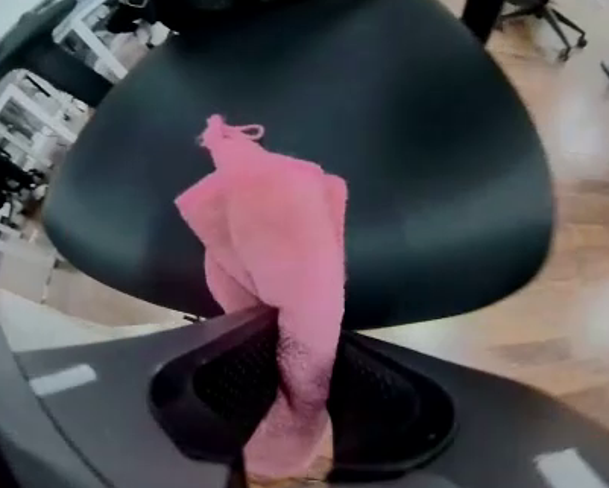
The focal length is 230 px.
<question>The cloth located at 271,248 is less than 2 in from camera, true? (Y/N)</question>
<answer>N.</answer>
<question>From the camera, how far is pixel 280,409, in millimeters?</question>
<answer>102 mm.</answer>
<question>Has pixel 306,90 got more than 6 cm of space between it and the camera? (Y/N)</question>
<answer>Y.</answer>
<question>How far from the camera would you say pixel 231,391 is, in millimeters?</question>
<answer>72 mm.</answer>
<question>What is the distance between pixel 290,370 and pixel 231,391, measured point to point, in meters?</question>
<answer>0.031 m.</answer>
